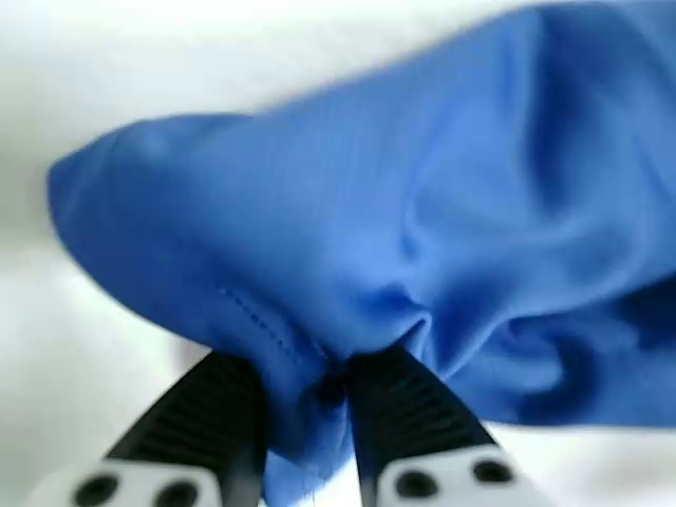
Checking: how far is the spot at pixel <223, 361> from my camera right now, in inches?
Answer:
Approximately 4.2 inches
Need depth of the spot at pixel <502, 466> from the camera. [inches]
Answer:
Approximately 3.0 inches
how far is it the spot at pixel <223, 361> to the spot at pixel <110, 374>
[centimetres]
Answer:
Approximately 7.2 centimetres
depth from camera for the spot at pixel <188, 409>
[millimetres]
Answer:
Approximately 91 millimetres
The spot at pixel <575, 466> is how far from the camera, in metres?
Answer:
Approximately 0.205 metres
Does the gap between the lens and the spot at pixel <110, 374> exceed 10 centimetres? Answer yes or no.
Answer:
Yes
